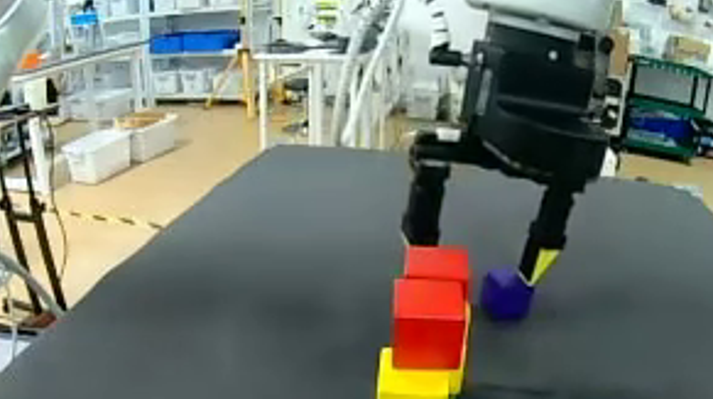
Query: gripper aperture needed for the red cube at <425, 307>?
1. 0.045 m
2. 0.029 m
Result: 2
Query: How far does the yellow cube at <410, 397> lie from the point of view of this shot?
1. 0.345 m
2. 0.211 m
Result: 2
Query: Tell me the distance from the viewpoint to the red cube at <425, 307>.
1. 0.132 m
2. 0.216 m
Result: 2
